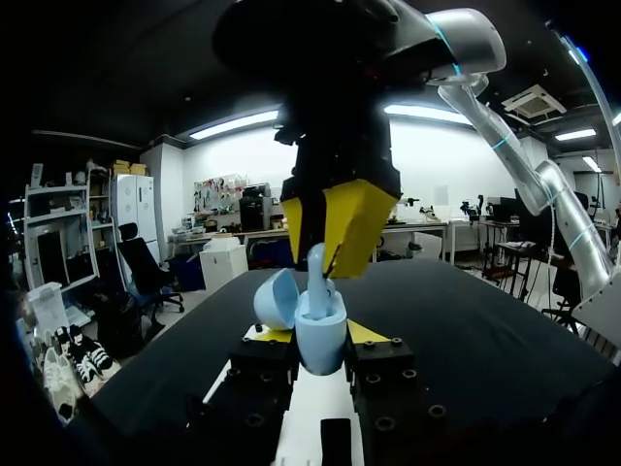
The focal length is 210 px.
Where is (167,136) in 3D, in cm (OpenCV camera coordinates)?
(-281.1, -193.3, 246.1)

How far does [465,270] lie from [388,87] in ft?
10.740

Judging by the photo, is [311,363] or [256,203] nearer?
[311,363]

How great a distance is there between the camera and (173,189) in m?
2.860

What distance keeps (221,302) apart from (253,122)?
3.068m

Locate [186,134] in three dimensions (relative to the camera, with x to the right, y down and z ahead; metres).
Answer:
(-2.477, -1.978, 2.666)

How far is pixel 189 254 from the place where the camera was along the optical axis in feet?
9.558

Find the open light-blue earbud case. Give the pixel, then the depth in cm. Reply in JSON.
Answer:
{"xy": [320, 335], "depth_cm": 7.8}

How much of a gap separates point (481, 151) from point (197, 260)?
5.212 metres

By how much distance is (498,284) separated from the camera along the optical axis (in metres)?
1.877

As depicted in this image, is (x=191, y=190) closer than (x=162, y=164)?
No

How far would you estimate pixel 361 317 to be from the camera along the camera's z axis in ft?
1.088

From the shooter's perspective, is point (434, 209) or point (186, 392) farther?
point (434, 209)

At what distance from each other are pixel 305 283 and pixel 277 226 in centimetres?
230.9

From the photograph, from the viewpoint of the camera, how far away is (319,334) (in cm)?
7.8

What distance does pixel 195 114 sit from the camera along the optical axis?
2.439m

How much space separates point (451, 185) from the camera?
2.814m

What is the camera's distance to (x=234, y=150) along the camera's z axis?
3020 mm
